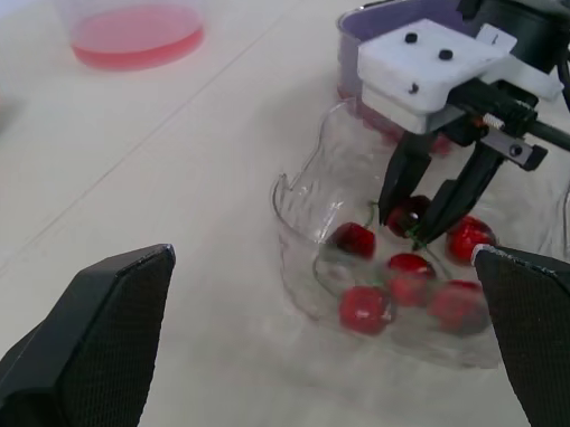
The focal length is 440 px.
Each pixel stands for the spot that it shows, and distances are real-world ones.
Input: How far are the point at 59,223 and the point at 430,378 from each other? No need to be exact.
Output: Straight line: 0.27 m.
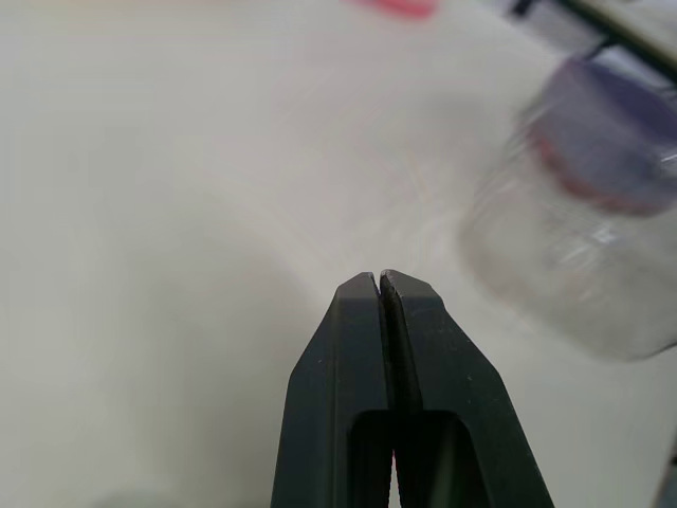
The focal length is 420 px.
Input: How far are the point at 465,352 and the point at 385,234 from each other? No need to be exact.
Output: Straight line: 0.19 m.
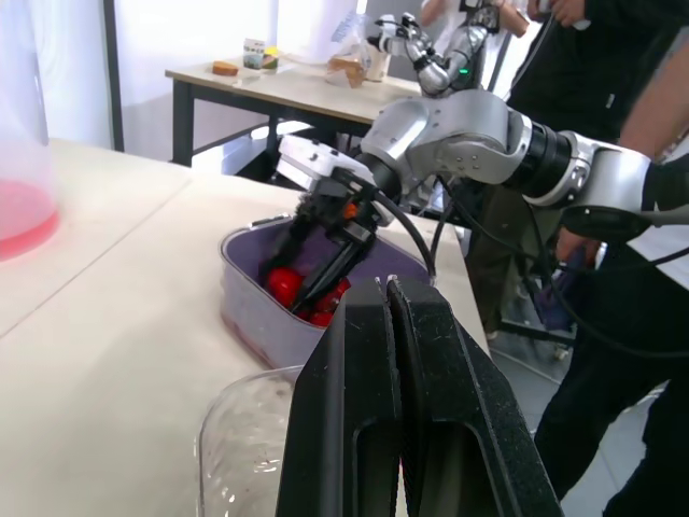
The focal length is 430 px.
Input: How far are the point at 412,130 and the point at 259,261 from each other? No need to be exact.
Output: Straight line: 0.16 m.
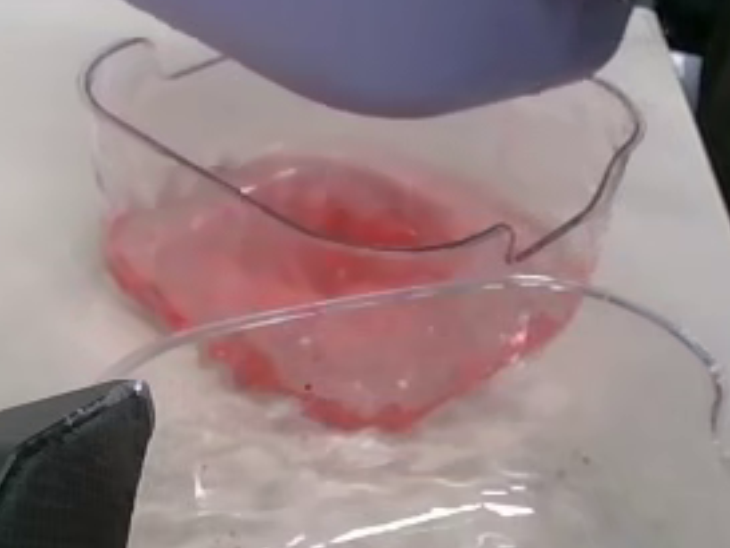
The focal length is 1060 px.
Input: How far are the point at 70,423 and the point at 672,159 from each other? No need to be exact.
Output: Straight line: 0.44 m.
